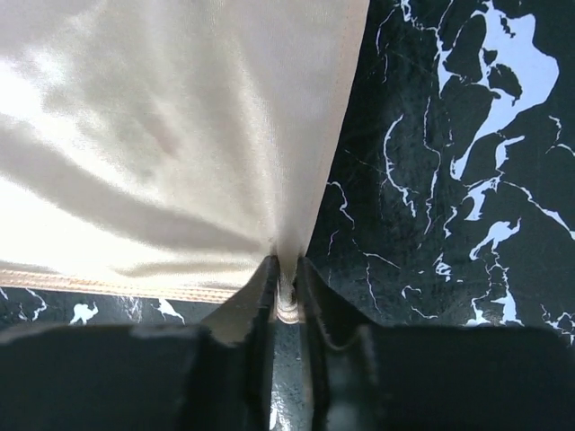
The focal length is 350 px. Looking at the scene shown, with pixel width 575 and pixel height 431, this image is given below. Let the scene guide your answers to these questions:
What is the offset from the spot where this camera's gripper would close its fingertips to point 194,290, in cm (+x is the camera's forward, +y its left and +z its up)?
(0.9, 4.2, -1.3)

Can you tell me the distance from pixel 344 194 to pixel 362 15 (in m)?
0.062

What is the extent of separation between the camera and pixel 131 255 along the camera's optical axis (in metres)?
0.152

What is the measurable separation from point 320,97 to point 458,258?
0.088 meters

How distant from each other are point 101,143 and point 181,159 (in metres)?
0.030

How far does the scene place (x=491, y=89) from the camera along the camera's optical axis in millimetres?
122

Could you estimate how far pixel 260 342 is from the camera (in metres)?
0.091

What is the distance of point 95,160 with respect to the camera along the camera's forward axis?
136mm

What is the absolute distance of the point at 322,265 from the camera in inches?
5.97

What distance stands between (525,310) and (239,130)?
147 millimetres

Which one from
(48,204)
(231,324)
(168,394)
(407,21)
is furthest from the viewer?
(48,204)

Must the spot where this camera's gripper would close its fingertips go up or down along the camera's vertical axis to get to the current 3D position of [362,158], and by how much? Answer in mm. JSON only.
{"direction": "up", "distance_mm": 42}

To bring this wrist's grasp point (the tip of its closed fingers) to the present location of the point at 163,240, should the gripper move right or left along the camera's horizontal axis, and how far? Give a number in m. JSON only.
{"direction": "left", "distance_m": 0.052}

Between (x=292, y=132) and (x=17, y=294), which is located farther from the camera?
(x=17, y=294)

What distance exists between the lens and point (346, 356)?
0.043 meters

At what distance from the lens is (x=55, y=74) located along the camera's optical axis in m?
0.123

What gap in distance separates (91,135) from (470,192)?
147 millimetres

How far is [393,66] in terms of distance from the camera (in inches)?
4.74

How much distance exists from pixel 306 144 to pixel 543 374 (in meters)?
0.108

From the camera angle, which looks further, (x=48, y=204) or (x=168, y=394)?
(x=48, y=204)

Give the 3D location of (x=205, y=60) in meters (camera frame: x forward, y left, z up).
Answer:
(0.120, 0.029, 0.054)

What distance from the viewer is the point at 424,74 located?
0.397ft

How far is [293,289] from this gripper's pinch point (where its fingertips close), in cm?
1.3

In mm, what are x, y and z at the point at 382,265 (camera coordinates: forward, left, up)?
(150, -39, -20)

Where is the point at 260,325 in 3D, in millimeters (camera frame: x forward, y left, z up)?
(91, 8, -27)

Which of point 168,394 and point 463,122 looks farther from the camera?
point 463,122

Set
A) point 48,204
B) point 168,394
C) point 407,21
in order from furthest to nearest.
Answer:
point 48,204, point 407,21, point 168,394
